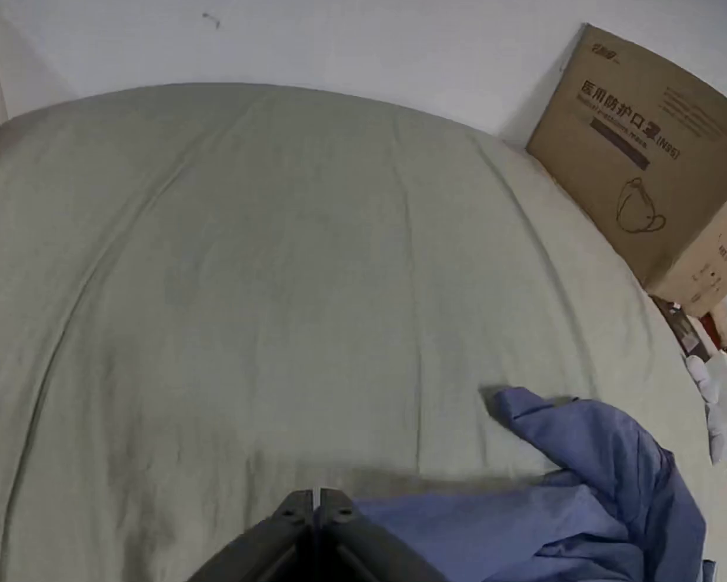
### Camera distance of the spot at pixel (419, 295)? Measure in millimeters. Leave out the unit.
297

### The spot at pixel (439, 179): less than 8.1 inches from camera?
No.

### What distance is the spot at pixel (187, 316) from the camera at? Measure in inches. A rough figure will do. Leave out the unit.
8

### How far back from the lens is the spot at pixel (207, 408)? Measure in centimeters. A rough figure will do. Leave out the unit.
18

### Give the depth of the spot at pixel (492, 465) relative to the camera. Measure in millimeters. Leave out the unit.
204

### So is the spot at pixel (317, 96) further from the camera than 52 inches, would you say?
No.

